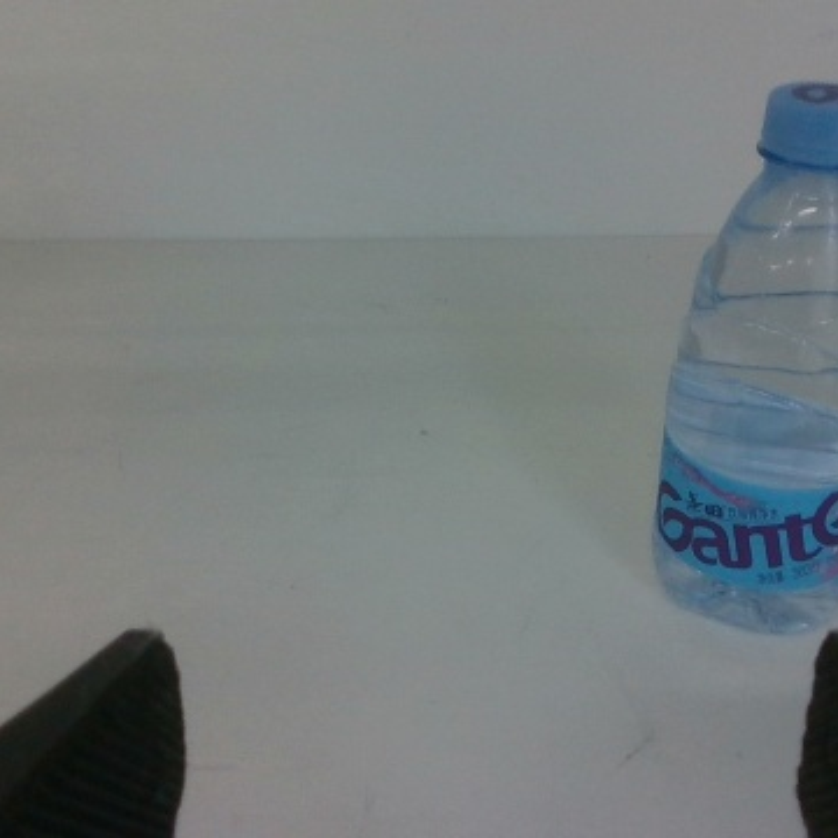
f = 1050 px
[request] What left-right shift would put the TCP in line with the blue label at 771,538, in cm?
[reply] Right 9.1 centimeters
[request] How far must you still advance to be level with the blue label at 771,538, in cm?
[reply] About 18.2 centimeters
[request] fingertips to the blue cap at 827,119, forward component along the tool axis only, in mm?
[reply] About 170 millimeters
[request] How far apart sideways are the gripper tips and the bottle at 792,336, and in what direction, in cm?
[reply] Right 8.8 centimeters
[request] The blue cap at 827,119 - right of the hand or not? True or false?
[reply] True
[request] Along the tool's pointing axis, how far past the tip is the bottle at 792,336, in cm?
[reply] About 17.8 centimeters
